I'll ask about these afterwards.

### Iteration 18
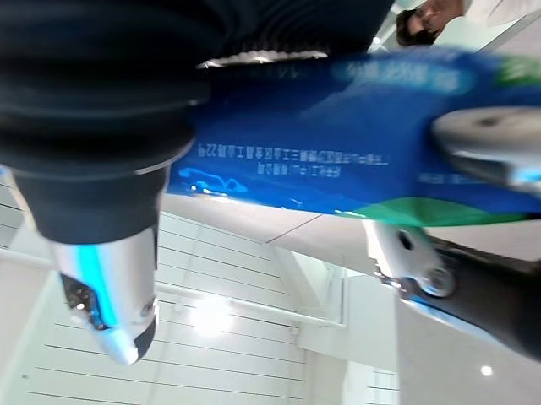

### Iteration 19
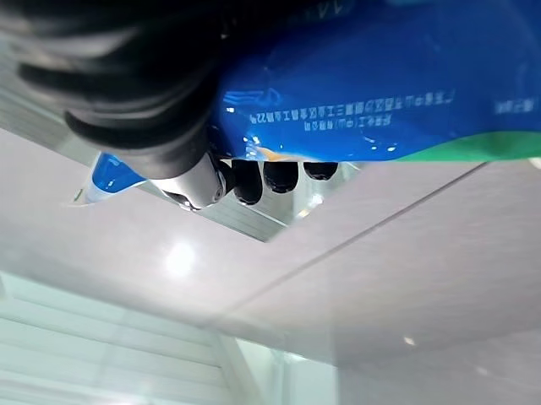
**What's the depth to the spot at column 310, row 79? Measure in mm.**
around 64 mm

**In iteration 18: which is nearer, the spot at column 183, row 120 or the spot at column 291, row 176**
the spot at column 183, row 120

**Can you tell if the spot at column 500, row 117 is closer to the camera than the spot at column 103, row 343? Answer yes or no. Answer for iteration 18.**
yes

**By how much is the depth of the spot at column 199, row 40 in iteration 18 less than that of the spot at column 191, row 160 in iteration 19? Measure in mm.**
20 mm

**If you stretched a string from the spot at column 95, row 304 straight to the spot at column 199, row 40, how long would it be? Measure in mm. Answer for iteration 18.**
around 71 mm

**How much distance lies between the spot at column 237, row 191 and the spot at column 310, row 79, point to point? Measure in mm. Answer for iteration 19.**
around 72 mm

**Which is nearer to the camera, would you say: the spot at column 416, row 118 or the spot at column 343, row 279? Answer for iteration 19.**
the spot at column 416, row 118

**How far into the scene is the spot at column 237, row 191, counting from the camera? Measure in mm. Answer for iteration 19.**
around 129 mm

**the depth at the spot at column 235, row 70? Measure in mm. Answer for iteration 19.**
around 70 mm

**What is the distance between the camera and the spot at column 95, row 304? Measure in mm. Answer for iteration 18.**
around 73 mm

